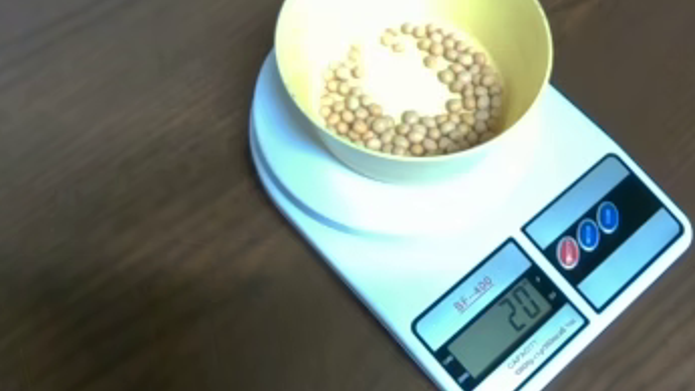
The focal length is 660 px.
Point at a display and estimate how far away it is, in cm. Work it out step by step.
Position in the image: (514, 315)
Endpoints: (462, 362), (538, 293)
Apparent size = sqrt((538 - 462)^2 + (362 - 293)^2) = 103 px
Real size: about 4.9 cm
Depth = focal length * real size / apparent size = 660 * 4.9 / 103 = 31.4 cm
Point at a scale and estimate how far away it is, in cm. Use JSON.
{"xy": [496, 261], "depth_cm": 31.1}
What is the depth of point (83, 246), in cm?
32.8
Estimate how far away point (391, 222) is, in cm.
30.0
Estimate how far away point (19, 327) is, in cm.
31.3
